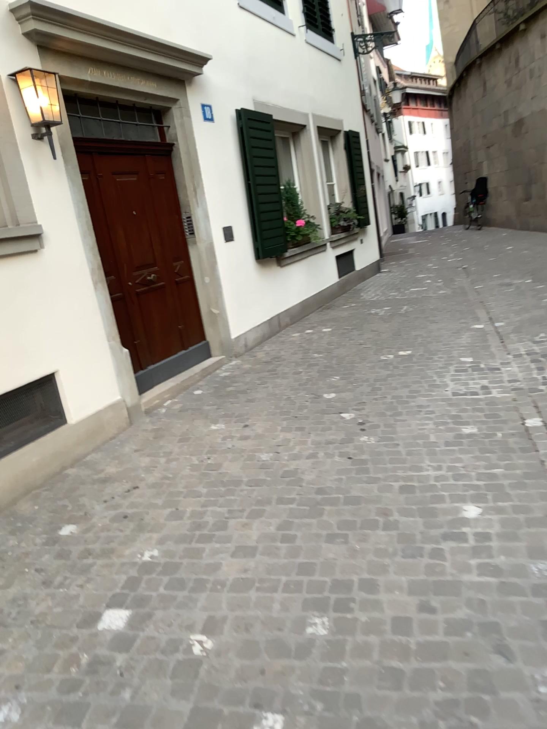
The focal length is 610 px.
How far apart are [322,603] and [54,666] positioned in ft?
3.21

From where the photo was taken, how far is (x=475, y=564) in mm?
2361

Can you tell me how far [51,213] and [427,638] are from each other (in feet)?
10.8

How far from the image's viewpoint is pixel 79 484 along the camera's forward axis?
359cm

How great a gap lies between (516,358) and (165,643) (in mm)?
3668

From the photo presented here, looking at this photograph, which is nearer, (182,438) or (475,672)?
(475,672)

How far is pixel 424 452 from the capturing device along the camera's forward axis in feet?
11.1

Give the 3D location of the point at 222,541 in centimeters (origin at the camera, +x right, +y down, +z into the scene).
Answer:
(-24, 81, 275)

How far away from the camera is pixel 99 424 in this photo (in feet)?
13.8

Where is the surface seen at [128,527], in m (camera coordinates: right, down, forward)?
(-0.72, 0.81, 3.00)

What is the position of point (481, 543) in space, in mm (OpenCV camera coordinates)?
(846, 743, 2484)

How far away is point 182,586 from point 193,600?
4.5 inches

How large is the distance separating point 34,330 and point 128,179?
176cm

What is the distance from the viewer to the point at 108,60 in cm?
447

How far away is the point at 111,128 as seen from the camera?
4.73 m

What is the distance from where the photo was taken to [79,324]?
4.07 meters

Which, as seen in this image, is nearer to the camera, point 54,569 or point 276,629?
point 276,629

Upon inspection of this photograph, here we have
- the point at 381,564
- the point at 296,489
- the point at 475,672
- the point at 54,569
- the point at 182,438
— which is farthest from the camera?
the point at 182,438

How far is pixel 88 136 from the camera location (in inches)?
179

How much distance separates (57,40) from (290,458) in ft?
10.1

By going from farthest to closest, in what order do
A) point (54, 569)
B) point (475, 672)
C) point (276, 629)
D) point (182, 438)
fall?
1. point (182, 438)
2. point (54, 569)
3. point (276, 629)
4. point (475, 672)

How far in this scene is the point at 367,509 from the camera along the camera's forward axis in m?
2.87
